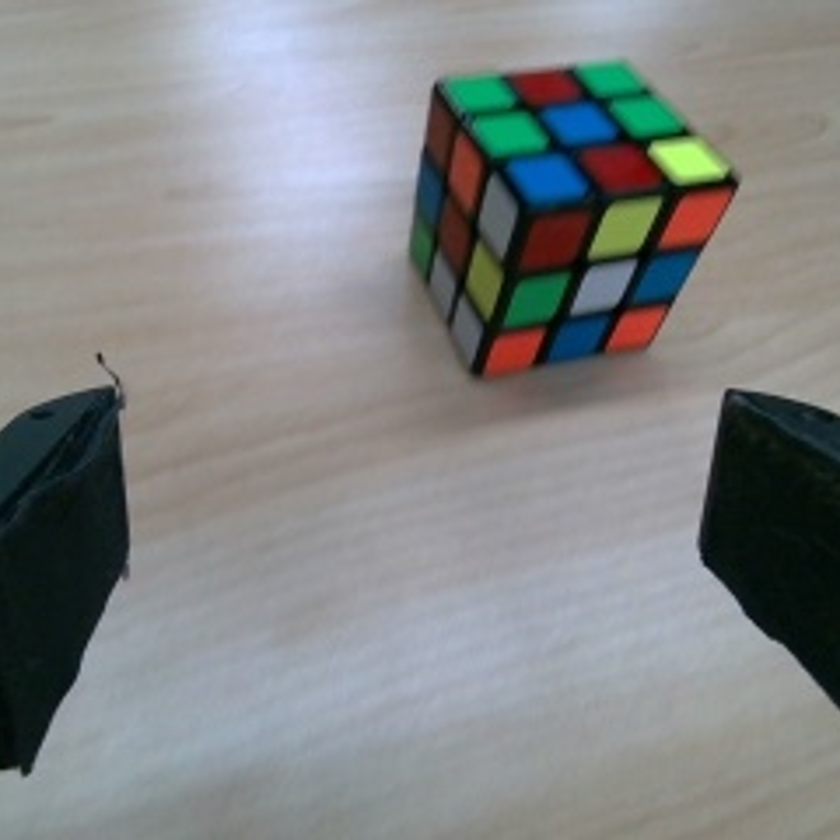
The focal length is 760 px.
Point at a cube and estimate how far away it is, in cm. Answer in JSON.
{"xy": [572, 183], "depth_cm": 16.7}
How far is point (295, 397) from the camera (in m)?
0.199
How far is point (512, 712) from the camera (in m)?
0.153
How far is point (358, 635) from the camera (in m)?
0.161
